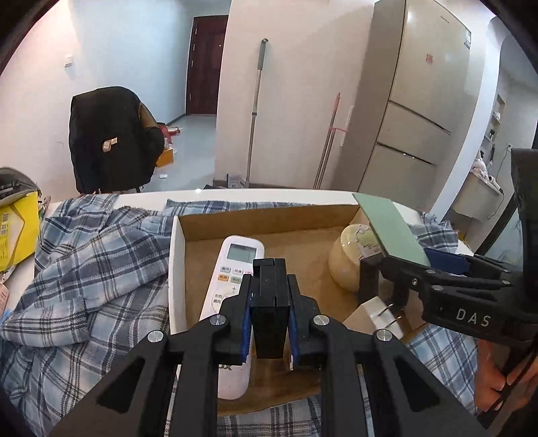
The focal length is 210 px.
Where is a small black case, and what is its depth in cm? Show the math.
Pixel: (271, 303)
Edge pixels: (250, 308), (290, 308)
Apparent size = 290 − 250 = 40 px
Physical size ≈ 1.7 cm
Distance from the camera = focal length × physical size / apparent size = 210 × 1.7 / 40 = 8.9 cm
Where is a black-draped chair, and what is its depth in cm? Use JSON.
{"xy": [111, 141], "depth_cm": 83.4}
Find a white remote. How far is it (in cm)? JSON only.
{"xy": [235, 269], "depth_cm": 16.9}
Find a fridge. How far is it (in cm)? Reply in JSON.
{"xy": [414, 101], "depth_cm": 72.1}
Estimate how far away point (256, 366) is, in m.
0.140
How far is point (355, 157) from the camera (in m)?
1.196
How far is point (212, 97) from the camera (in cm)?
324.8
